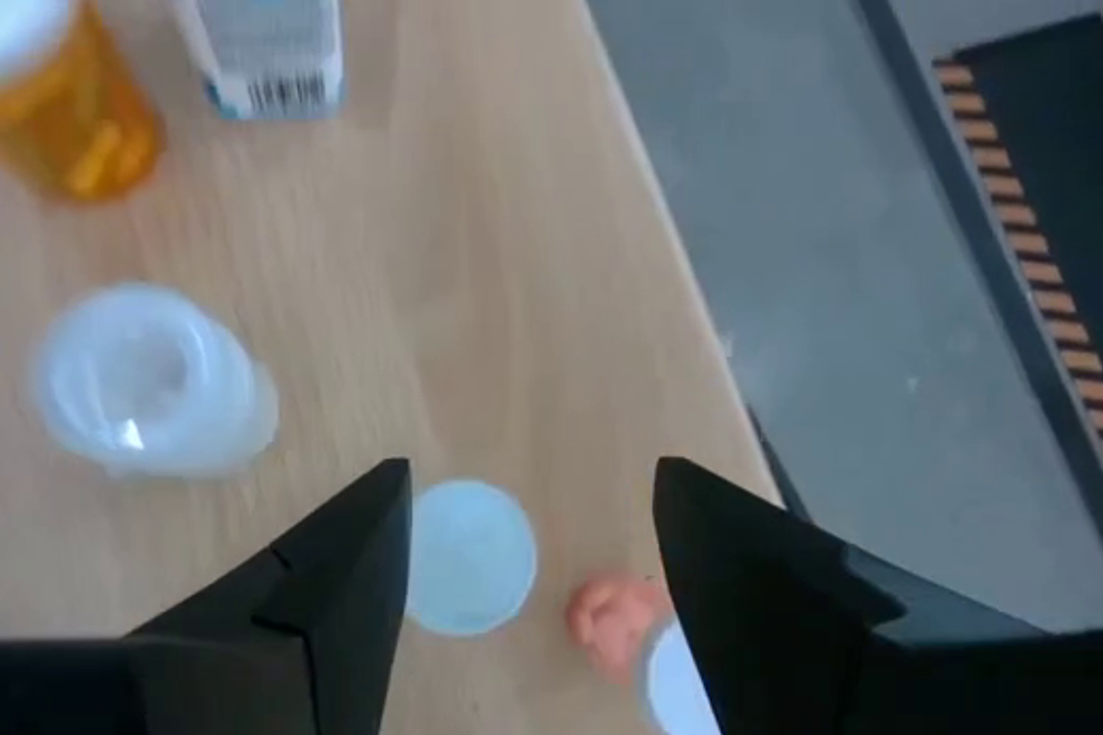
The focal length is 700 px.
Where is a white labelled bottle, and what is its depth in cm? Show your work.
Location: (264, 52)
Edges: (194, 60), (343, 60)
Size in the image = 343 − 194 = 149 px
True size ≈ 3.6 cm
Distance = focal length × true size ÷ size in the image = 700 × 3.6 ÷ 149 = 16.9 cm
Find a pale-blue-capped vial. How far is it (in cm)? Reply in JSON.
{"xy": [470, 557], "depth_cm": 12.2}
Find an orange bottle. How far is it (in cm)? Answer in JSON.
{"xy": [62, 111], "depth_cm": 14.9}
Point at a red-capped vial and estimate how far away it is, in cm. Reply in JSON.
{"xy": [606, 617], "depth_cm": 17.2}
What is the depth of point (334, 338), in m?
0.19
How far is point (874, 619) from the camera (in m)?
0.06
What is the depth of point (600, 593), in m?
0.18
